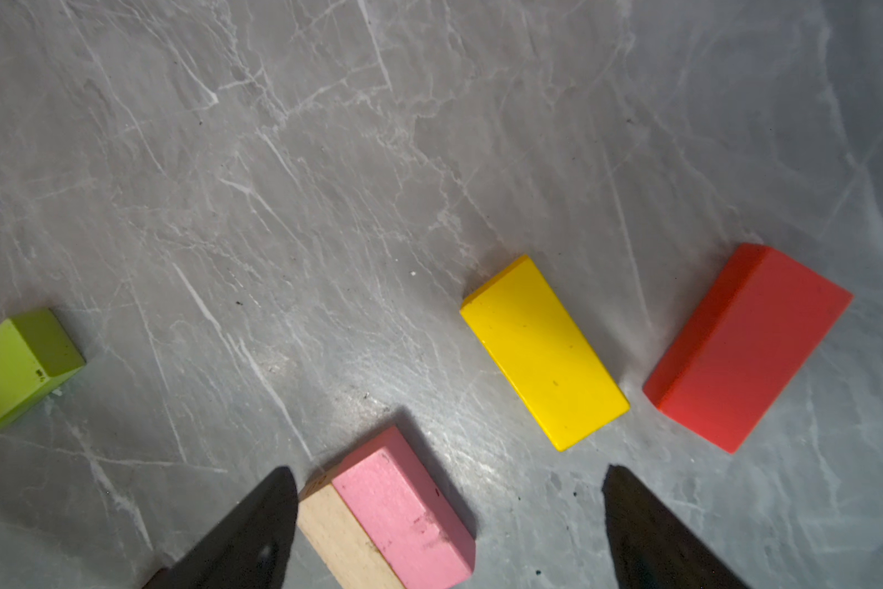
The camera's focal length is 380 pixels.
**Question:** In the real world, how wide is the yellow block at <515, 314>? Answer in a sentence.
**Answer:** The estimated width of the yellow block at <515, 314> is 1.1 inches.

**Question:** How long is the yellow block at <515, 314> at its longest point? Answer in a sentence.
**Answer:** In the real world, the longest dimension of the yellow block at <515, 314> is about 2.4 inches.

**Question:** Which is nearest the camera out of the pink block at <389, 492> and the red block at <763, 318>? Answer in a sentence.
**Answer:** Between the pink block at <389, 492> and the red block at <763, 318>, the one more in the foreground is the red block.

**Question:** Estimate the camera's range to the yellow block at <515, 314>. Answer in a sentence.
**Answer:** From the look of it, the yellow block at <515, 314> is 5.0 inches from the camera.

